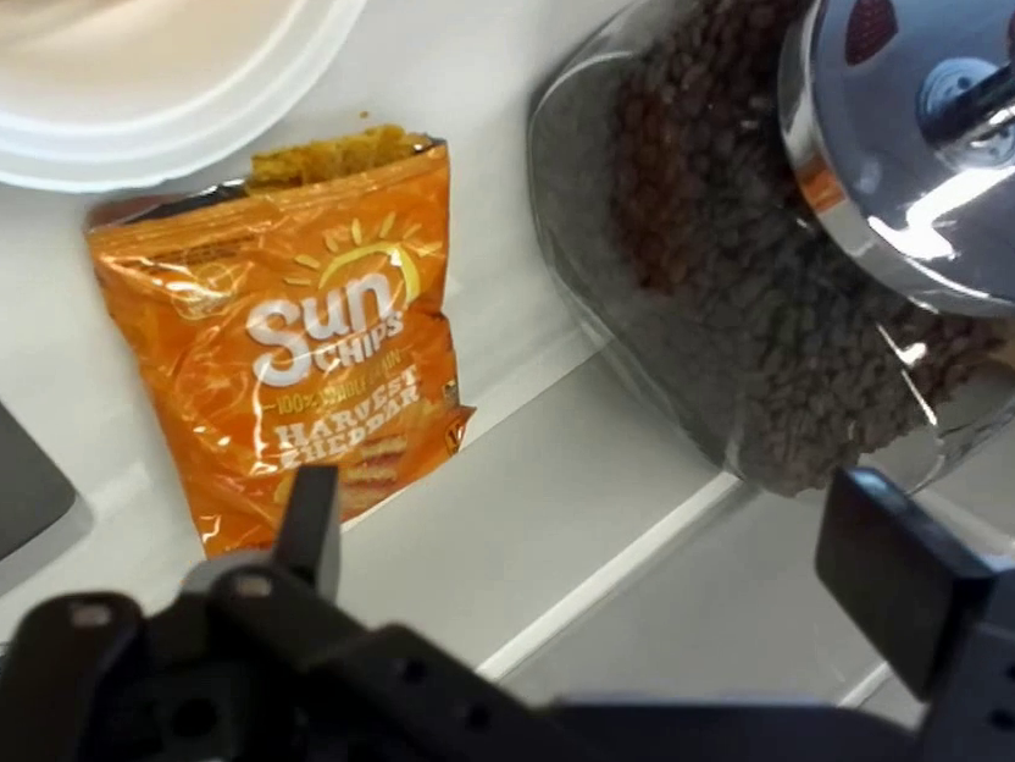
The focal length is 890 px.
[request] If the packet at (267,275) is pushed straight away from the jar, which way does the packet at (267,275) slide in the image, left or right?
[reply] left
[request] Which side of the jar, left or right from the camera's view, is nearer to the packet at (267,275) for a hand to reach in?
[reply] left
[request] Taking the top-left corner as the origin, which would have the minimum y pixel coordinate, the packet at (267,275) or the jar?
[reply] the jar
[request] Does the white bowl at (67,88) come before or after the image centre in a right-to-left scan?
[reply] after
